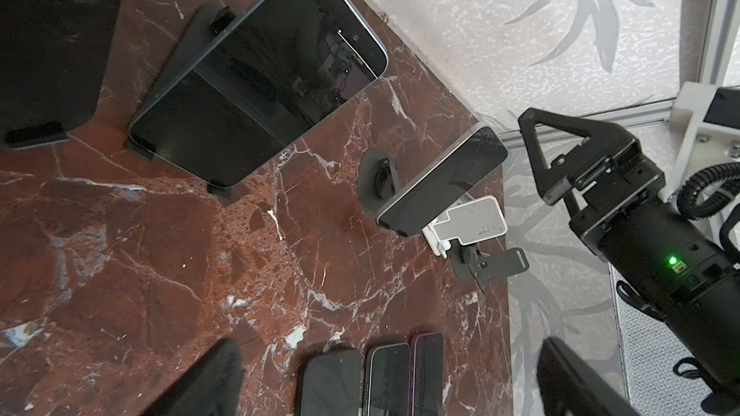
Q: Would you mind estimating how wide the dark glossy phone at 296,56 is?
(A) 757 mm (B) 345 mm (C) 72 mm (D) 157 mm
A: (C) 72 mm
Q: How far back from the lens is the black phone at 476,152?
(A) 350 mm (B) 671 mm
A: (A) 350 mm
Q: How much distance separates the camera from the dark phone stand at 213,17?
(A) 188 mm (B) 268 mm
A: (B) 268 mm
Q: how far away is the dark phone stand at 213,17 from the dark glossy phone at 296,56
(A) 238 mm (B) 127 mm
A: (B) 127 mm
